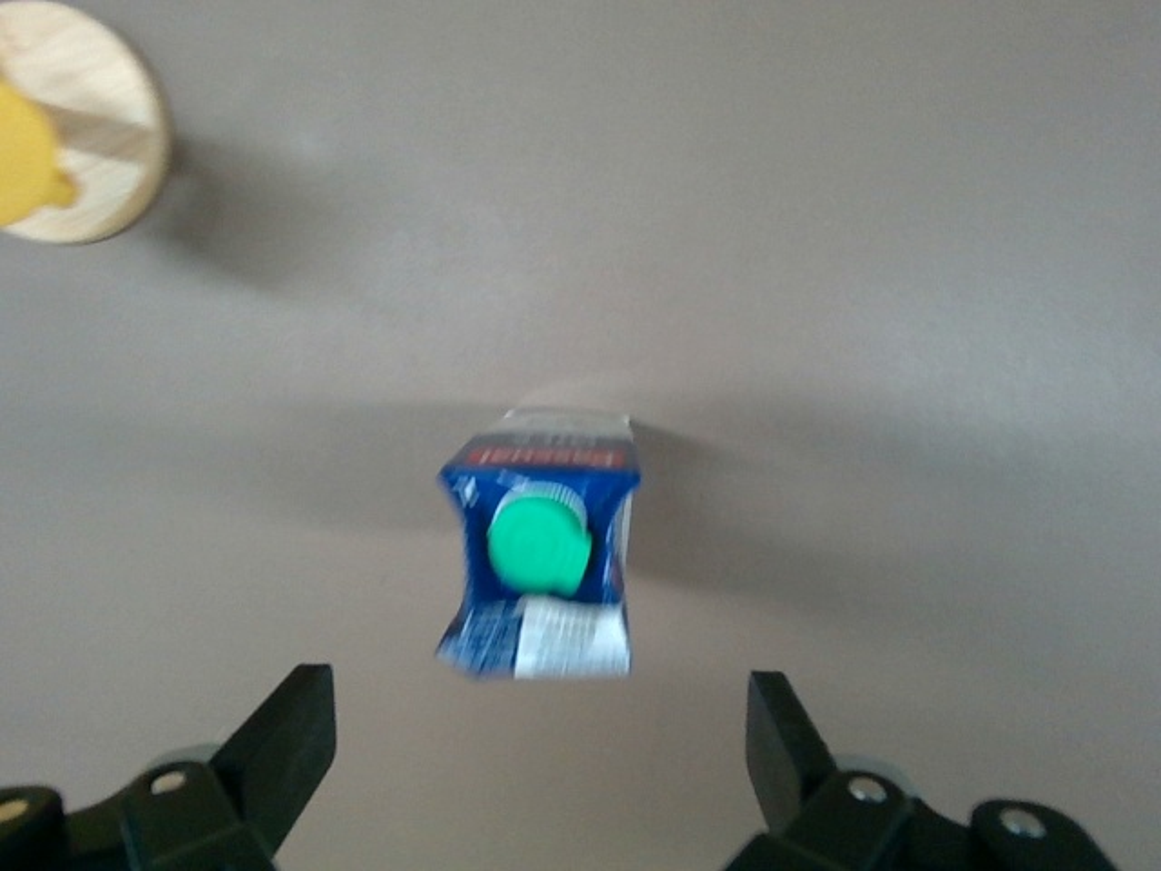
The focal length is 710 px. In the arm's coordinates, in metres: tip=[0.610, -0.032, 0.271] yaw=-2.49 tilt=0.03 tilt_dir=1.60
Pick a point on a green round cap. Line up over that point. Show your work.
Green round cap: pixel (537, 536)
Spot straight below the gripper: (559, 602)
Gap right in the image ≈ -0.007 m
Gap up in the image ≈ 0.024 m
Image right, in the arm's axes = (cos(yaw), sin(yaw)) = (cos(-2.49), sin(-2.49)) = (-0.795, -0.606)
Image up, in the arm's axes = (-sin(yaw), cos(yaw)) = (0.606, -0.795)
Move = gap right · image right + gap up · image up = -0.007 · (-0.795, -0.606) + 0.024 · (0.606, -0.795) = (0.020, -0.015) m
Target = tip + move = (0.610, -0.032) + (0.020, -0.015) = (0.630, -0.047) m
Length of the move = √(0.020² + (-0.015)²) = 0.025 m
Lined up already (within 0.02 m)? 0.025 ≥ 0.02, so no
